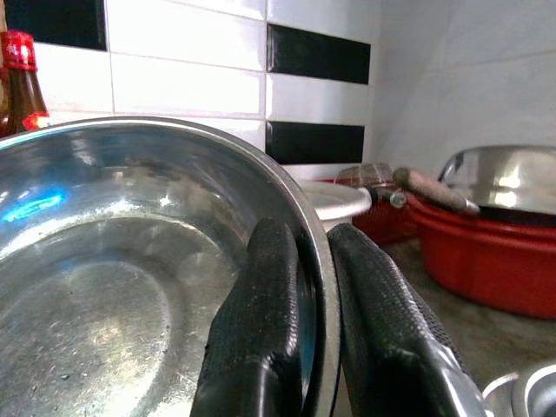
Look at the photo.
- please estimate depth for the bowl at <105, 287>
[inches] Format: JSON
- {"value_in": 5.2}
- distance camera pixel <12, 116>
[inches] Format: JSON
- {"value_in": 14.9}
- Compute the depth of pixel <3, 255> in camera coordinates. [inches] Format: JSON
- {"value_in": 5.4}
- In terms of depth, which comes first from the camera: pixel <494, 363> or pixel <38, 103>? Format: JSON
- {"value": "pixel <494, 363>"}
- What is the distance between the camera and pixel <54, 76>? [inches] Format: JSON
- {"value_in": 20.9}
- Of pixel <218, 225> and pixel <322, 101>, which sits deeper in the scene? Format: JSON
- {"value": "pixel <322, 101>"}
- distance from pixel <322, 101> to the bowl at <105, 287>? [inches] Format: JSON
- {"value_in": 29.1}
